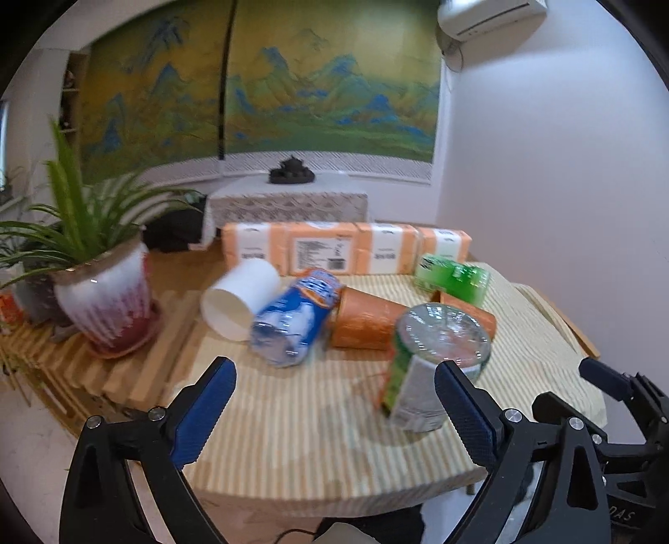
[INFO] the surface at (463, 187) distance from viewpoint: 56.2 in
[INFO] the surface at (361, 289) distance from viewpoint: 16.5 in
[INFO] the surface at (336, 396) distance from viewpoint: 9.5 in
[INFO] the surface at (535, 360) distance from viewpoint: 10.8 in
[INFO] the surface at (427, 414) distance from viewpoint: 7.3 in
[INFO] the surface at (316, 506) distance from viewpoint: 5.9 in
